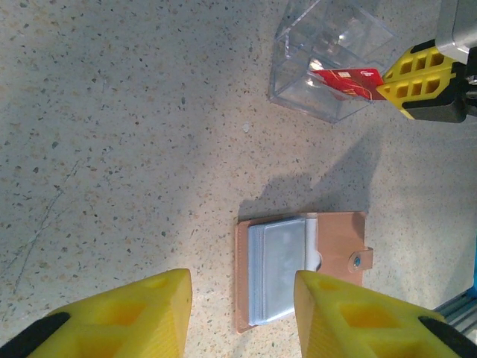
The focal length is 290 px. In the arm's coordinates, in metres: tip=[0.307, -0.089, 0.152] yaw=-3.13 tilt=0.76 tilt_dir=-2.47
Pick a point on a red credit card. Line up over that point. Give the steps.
Red credit card: pixel (350, 81)
Spot straight below the gripper: (125, 220)
Gap right in the picture: about 0.175 m
Gap up in the picture: about 0.113 m
Picture right, in the arm's axes = (cos(yaw), sin(yaw)) = (cos(-3.13), sin(-3.13)) = (-1.000, -0.012)
Picture up, in the arm's axes = (-sin(yaw), cos(yaw)) = (0.012, -1.000)
Move = gap right * picture right + gap up * picture up = 0.175 * (-1.000, -0.012) + 0.113 * (0.012, -1.000) = (-0.174, -0.115) m
Goal = tip + move = (0.307, -0.089) + (-0.174, -0.115) = (0.133, -0.204) m
Distance to move = sqrt((-0.174)^2 + (-0.115)^2) = 0.209 m
Lined up before moving (within 0.02 m)? 0.209 >= 0.02, so no
